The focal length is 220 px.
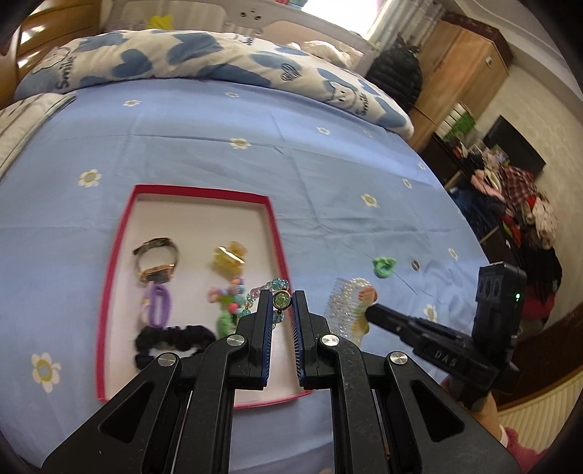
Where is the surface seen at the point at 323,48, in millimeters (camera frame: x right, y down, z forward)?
(319, -1439, 1210)

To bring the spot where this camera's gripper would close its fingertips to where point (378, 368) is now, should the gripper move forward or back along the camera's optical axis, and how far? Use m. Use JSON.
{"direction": "back", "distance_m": 0.065}

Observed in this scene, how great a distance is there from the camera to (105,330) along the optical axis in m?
0.166

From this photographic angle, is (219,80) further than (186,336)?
Yes

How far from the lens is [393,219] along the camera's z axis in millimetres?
516

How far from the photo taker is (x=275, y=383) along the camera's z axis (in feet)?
0.694

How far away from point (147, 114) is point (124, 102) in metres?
0.126

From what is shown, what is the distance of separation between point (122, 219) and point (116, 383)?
199mm

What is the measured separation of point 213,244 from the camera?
0.300m

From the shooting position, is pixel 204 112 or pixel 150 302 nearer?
pixel 150 302

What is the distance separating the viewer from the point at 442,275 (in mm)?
458

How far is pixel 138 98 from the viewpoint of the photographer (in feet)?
1.488

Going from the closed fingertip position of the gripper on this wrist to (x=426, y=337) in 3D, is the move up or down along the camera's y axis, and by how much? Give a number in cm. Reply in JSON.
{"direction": "down", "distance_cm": 4.5}

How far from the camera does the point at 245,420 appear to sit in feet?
0.572

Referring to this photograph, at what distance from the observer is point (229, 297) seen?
24.5 centimetres

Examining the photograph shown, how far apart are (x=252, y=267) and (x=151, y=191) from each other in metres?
0.194

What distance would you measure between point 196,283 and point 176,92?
61.9 cm

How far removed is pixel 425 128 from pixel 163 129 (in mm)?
2378

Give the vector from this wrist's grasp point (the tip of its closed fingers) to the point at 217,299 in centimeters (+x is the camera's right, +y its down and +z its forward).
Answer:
(-7.6, 3.5, 12.3)

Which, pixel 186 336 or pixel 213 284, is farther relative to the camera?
pixel 213 284

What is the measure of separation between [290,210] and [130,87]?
0.682 metres

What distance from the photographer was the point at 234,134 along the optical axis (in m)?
0.480

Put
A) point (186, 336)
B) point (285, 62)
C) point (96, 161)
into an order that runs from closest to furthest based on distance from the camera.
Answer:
1. point (186, 336)
2. point (96, 161)
3. point (285, 62)

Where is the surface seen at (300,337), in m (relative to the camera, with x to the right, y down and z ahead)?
(0.008, 0.039, 0.084)

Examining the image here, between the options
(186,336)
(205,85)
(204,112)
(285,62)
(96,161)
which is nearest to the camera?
(186,336)

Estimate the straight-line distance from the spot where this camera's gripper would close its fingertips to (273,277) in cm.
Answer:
17.1

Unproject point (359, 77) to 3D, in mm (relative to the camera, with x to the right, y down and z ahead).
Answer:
(477, -993, 1043)
